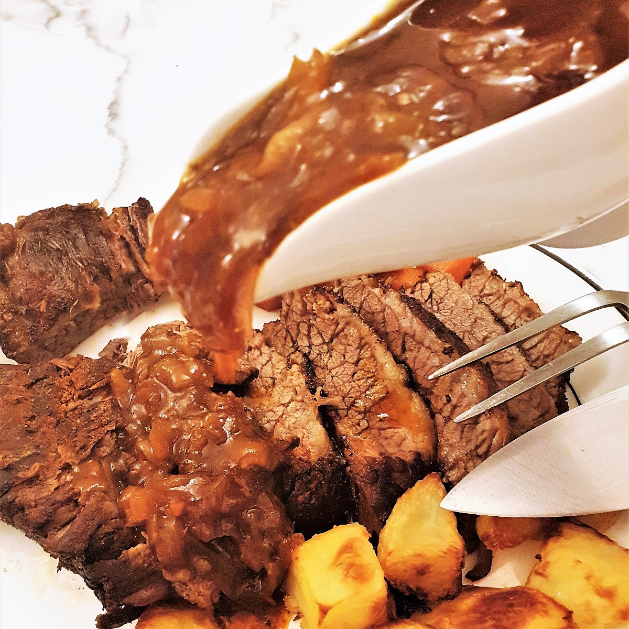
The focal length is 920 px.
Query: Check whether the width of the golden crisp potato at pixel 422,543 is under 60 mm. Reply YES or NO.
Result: YES
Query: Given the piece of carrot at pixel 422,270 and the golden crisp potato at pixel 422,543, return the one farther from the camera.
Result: the piece of carrot
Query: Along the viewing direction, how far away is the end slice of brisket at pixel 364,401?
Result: approximately 322 mm
